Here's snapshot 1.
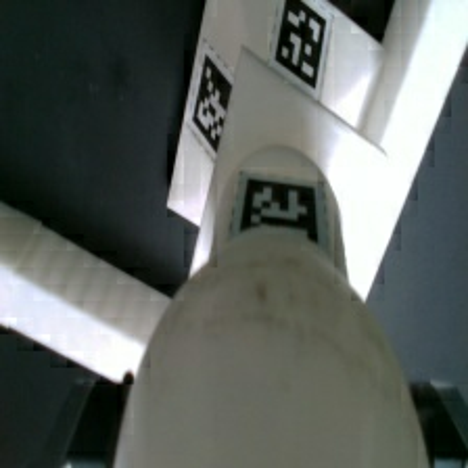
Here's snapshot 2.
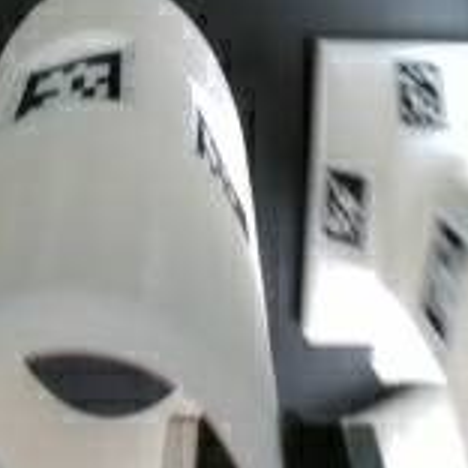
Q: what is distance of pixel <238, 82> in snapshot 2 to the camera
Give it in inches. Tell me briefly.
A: Depth: 8.8 inches.
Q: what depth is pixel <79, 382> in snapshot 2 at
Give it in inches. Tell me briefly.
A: Approximately 9.6 inches.
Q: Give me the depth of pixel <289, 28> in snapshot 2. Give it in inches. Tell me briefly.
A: Maybe 8.8 inches.
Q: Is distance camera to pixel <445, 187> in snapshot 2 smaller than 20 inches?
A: Yes.
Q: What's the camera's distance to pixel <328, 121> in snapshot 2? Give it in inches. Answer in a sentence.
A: The camera is 8.7 inches from pixel <328, 121> in snapshot 2.
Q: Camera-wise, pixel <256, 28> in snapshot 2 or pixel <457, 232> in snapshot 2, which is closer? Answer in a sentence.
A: It's pixel <457, 232> in snapshot 2.
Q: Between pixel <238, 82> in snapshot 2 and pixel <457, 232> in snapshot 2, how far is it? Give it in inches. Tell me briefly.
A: Around 4.2 inches.
